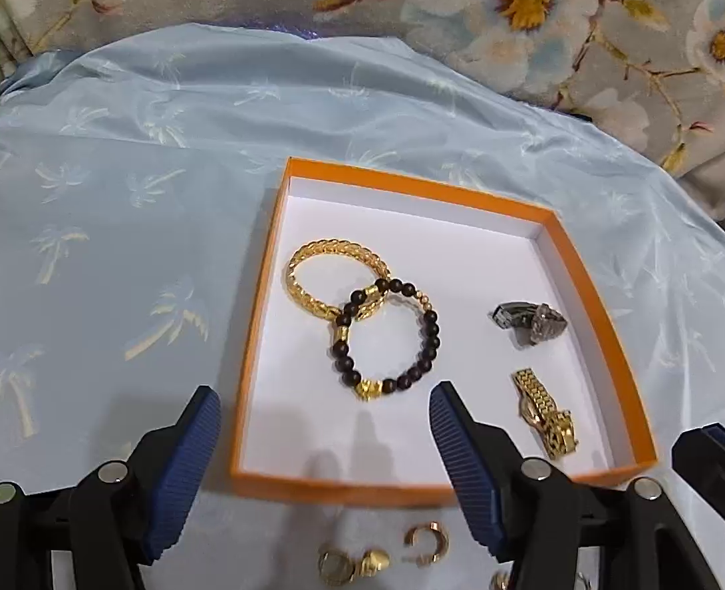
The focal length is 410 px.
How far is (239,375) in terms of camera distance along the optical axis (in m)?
0.180

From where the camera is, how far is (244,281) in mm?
219

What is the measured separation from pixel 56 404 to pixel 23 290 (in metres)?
0.080

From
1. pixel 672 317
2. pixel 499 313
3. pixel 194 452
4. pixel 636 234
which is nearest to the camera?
pixel 194 452

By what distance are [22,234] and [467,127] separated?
0.368 meters

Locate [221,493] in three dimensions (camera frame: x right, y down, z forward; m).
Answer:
(-0.054, 0.079, 0.141)

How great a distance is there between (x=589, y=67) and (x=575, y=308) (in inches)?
13.62

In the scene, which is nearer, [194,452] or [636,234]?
[194,452]

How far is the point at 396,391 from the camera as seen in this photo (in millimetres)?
195

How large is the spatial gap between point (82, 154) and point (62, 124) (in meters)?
0.058

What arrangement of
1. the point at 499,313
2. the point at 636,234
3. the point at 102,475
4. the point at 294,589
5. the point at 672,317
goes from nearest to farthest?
the point at 102,475, the point at 294,589, the point at 499,313, the point at 672,317, the point at 636,234

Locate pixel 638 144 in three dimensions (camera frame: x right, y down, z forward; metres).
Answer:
(0.405, -0.209, 0.463)

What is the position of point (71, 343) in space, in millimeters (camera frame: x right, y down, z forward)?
(-141, 25, 163)

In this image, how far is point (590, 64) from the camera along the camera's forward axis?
388 mm

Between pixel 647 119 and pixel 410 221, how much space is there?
1.434ft

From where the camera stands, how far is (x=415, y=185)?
0.276 meters

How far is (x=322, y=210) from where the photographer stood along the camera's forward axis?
0.273 m

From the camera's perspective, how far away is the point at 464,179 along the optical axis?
0.339m

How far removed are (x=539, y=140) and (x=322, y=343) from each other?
1.011 ft

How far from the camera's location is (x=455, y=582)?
0.136 meters

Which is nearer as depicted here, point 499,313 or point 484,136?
point 499,313

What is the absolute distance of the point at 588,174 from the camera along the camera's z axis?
374 mm
